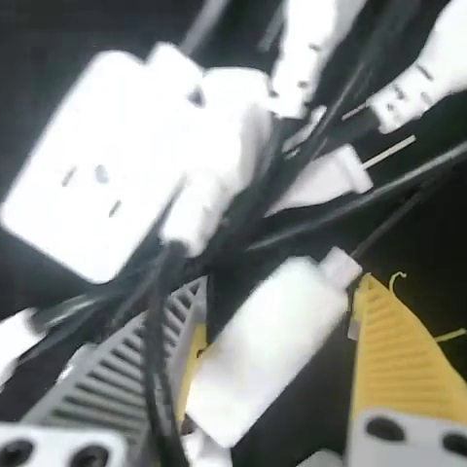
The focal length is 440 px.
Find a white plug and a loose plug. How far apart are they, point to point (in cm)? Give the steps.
White plug: pixel (265, 351), depth ≈ 10.5 cm
Loose plug: pixel (328, 179), depth ≈ 10.2 cm
Gap across the image ≈ 4.3 cm
Depth gap = 10.5 - 10.2 = 0.3 cm
Distance = √(gap across the image² + depth gap²) = √(4.3² + 0.3²) = 4.3 cm
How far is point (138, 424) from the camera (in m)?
0.080
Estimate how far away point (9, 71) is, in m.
0.105
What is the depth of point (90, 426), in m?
0.077
